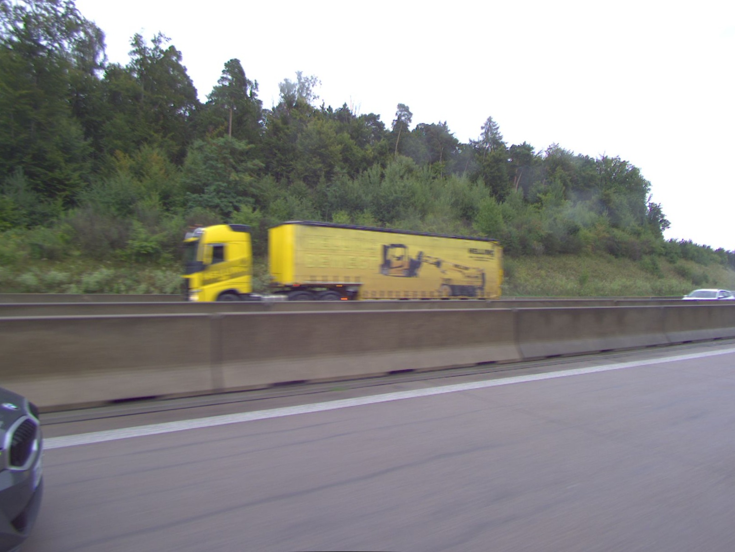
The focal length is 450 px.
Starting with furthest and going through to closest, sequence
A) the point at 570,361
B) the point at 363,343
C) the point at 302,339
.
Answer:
the point at 570,361 > the point at 363,343 > the point at 302,339

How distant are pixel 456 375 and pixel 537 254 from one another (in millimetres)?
52295

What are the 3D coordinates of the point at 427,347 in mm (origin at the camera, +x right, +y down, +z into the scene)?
(1049, 1208, 7948)

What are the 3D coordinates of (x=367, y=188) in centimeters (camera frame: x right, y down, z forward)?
(-1, -1110, 5993)

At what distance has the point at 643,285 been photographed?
6131 centimetres

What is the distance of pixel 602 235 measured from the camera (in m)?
70.7

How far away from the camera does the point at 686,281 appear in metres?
74.8

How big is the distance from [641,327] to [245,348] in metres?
10.7

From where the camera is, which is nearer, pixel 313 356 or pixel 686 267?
pixel 313 356

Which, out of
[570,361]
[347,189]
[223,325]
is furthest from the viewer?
[347,189]

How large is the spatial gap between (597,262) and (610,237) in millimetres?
10814

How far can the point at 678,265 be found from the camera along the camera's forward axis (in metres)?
80.4

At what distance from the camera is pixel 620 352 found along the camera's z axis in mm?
10251

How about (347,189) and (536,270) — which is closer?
(536,270)

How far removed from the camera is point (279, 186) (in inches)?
2250

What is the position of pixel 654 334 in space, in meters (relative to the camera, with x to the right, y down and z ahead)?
(7.50, 1.47, 12.19)

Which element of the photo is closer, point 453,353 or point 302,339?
point 302,339

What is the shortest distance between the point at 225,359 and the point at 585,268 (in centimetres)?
5548

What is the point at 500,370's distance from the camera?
7635mm

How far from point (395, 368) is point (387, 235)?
14.6 meters

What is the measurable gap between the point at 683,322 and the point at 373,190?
49412mm

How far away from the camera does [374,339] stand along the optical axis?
7.38 m

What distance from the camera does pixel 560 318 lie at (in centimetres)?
1016
